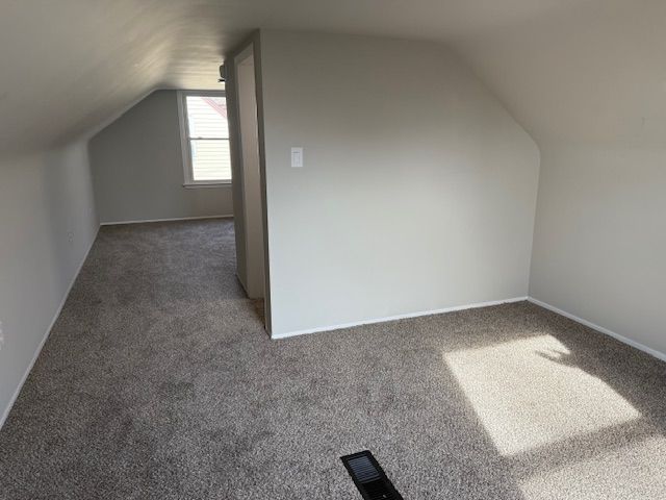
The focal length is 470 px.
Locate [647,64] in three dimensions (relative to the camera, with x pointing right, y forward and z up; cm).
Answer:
(138, 207, 81)

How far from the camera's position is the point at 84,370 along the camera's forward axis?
8.70ft

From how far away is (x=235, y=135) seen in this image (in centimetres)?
366

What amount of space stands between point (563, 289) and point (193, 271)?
10.6ft

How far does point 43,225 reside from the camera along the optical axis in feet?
10.6

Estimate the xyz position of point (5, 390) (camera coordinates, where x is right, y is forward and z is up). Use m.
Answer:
(-1.53, 2.21, -0.66)

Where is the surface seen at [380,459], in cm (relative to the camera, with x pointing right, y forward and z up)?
(19, 194, -86)

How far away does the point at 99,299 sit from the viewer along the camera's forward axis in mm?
3779

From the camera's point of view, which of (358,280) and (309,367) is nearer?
(309,367)

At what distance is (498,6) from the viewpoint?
205 cm

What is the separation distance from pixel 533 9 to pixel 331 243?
5.45 feet

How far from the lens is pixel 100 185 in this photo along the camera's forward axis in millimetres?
6738

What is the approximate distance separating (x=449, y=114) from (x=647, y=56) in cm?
123

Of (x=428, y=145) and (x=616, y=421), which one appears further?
(x=428, y=145)

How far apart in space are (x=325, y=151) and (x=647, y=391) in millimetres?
2177

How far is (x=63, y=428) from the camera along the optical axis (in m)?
2.12

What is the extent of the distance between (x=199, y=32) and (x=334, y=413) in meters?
2.18

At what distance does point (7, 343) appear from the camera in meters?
2.28

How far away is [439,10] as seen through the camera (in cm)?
219

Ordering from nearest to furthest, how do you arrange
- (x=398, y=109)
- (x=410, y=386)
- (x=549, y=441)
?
1. (x=549, y=441)
2. (x=410, y=386)
3. (x=398, y=109)

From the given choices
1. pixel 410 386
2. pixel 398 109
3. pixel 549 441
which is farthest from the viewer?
pixel 398 109

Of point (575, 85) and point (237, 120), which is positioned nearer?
point (575, 85)

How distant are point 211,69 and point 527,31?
10.0ft
